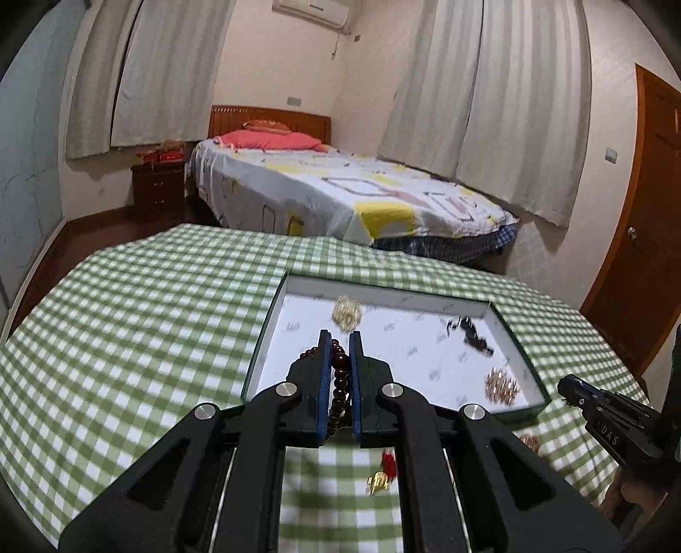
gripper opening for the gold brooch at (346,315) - 3.8 centimetres.
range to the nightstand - 157.5 centimetres.
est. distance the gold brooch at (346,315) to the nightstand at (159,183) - 202.2 centimetres.
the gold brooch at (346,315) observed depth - 32.8 centimetres.
